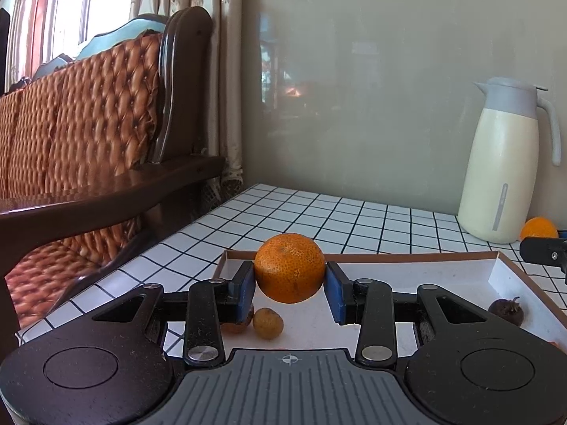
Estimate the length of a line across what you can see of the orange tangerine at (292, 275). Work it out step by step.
True span ≈ 3.6 cm
Endpoints: (281, 233), (299, 302)
Span in pixels = sqrt((299 - 281)^2 + (302 - 233)^2) = 71 px
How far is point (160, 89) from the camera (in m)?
0.52
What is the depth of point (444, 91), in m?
0.50
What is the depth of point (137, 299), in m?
0.08
